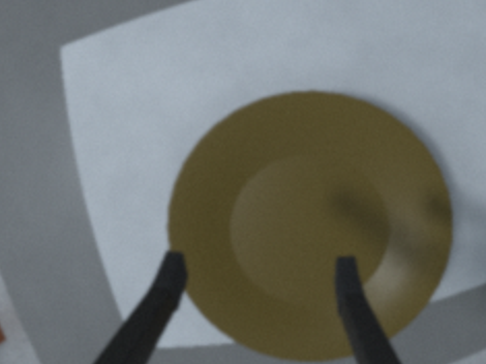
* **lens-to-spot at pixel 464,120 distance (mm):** 243
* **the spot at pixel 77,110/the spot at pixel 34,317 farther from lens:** spot at pixel 34,317
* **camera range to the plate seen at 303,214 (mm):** 272
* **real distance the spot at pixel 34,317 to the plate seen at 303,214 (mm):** 312
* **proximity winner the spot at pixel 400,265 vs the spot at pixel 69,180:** spot at pixel 400,265
